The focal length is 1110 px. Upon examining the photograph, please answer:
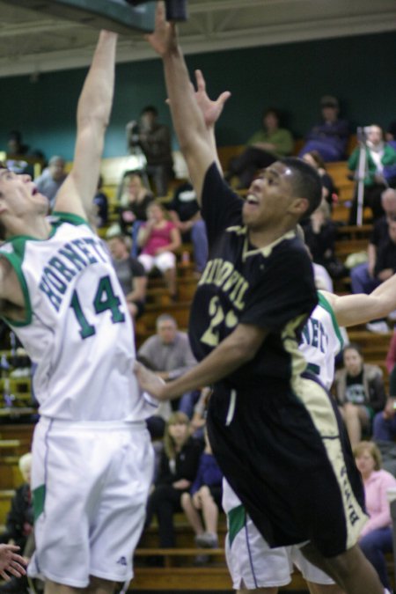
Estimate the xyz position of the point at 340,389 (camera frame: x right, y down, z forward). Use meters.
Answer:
(1.32, 0.86, 10.30)

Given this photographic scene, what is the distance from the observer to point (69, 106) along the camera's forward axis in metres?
19.5

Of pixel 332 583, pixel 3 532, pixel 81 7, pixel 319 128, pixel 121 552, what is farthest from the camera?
pixel 319 128

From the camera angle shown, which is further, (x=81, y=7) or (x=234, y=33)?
(x=234, y=33)

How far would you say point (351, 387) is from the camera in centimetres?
1022

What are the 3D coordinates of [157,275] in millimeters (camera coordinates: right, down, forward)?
(-527, -272, 14242)

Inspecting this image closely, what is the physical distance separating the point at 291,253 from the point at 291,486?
835 millimetres

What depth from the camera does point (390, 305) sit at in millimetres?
4809

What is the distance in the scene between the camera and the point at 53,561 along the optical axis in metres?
3.85

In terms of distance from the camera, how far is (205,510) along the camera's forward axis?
9656 mm

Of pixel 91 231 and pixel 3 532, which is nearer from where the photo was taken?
pixel 91 231

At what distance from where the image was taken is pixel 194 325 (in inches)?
159

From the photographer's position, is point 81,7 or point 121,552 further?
point 121,552

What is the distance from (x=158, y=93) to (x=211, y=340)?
49.9 ft

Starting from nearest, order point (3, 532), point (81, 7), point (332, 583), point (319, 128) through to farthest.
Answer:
point (81, 7)
point (332, 583)
point (3, 532)
point (319, 128)

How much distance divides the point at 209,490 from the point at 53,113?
38.0 ft

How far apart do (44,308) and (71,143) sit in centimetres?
1584

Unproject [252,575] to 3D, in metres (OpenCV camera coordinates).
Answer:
(0.24, 1.24, 4.91)

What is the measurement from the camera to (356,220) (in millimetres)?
13789

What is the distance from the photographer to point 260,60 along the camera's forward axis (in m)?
17.9

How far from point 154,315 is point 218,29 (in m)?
5.89

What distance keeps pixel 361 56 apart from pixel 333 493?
46.2 feet

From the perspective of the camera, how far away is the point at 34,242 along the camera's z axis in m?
4.01
